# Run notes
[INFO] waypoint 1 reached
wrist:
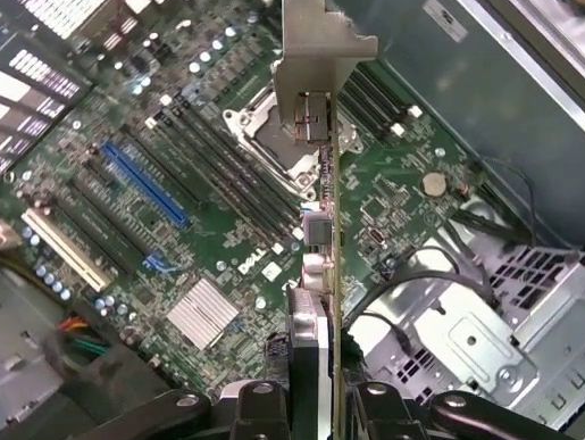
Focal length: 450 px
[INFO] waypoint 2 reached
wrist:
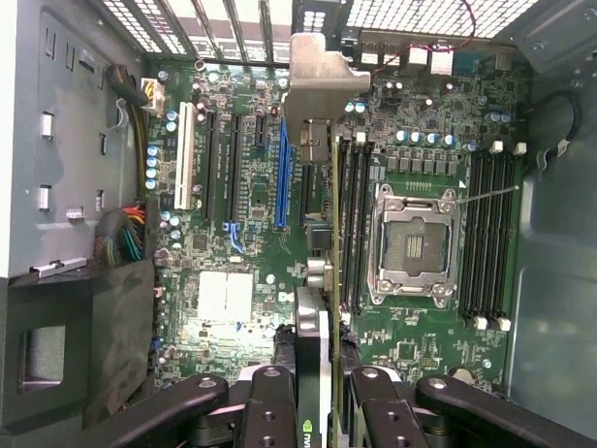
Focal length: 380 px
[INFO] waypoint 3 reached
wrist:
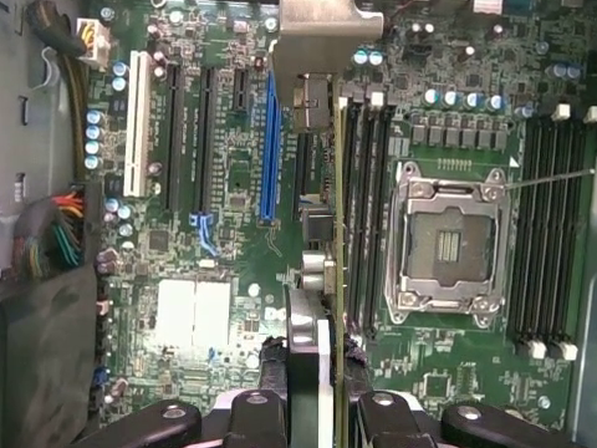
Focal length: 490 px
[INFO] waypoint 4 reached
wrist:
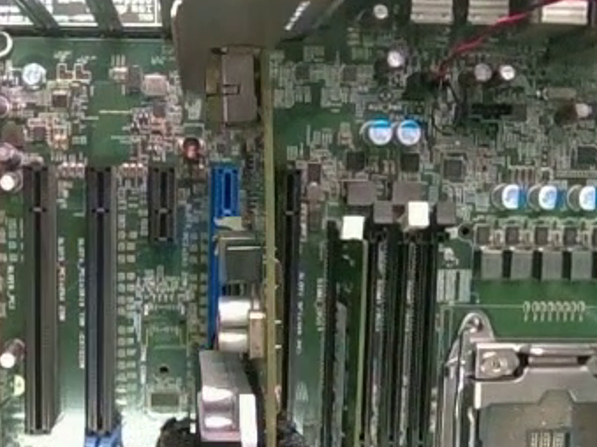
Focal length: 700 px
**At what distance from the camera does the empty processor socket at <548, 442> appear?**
Around 256 millimetres.

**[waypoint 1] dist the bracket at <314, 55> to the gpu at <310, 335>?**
Best guess: 80 millimetres.

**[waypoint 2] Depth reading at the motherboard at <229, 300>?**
The camera is 322 millimetres from the motherboard at <229, 300>.

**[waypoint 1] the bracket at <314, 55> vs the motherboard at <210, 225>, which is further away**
Farther: the motherboard

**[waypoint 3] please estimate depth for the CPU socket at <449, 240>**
The camera is 313 millimetres from the CPU socket at <449, 240>.

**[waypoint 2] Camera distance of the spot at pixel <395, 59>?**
The camera is 308 millimetres from the spot at pixel <395, 59>.

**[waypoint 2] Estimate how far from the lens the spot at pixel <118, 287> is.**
It's roughly 240 millimetres from the lens.

